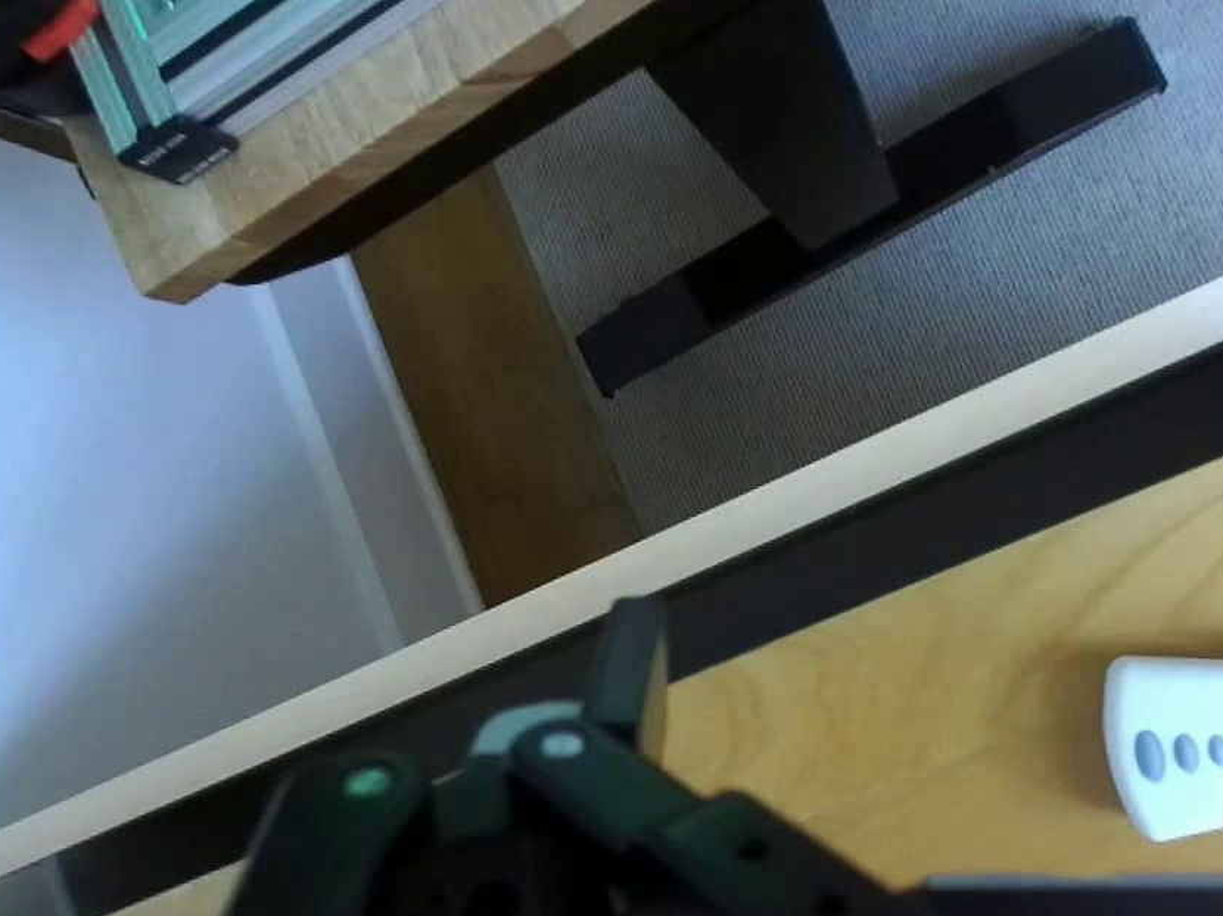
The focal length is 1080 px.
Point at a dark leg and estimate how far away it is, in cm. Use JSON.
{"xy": [761, 83], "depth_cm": 64.2}
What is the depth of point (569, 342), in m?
1.259
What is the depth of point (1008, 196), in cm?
112.5
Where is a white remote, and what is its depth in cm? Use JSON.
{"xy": [1192, 775], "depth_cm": 35.0}
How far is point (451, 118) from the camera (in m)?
0.496
